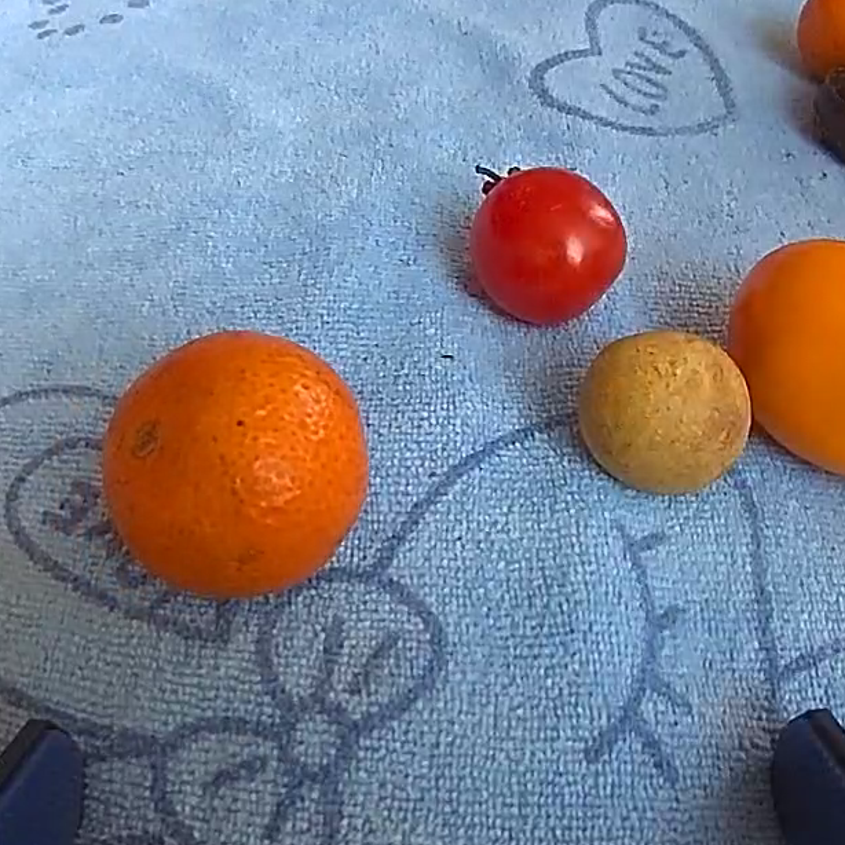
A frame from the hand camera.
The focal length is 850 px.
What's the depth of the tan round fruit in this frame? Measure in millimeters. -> 120 mm
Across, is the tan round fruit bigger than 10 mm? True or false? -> True
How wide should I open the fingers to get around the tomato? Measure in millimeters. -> 29 mm
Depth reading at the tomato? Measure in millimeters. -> 143 mm
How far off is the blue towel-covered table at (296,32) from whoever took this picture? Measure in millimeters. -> 228 mm
